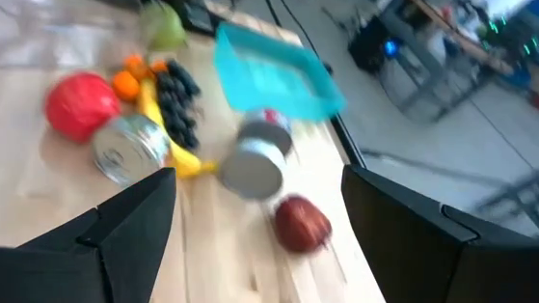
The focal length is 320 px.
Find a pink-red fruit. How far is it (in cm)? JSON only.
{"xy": [79, 104], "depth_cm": 33.6}
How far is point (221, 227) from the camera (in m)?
0.397
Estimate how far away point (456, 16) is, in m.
3.099
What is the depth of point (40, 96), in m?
0.399
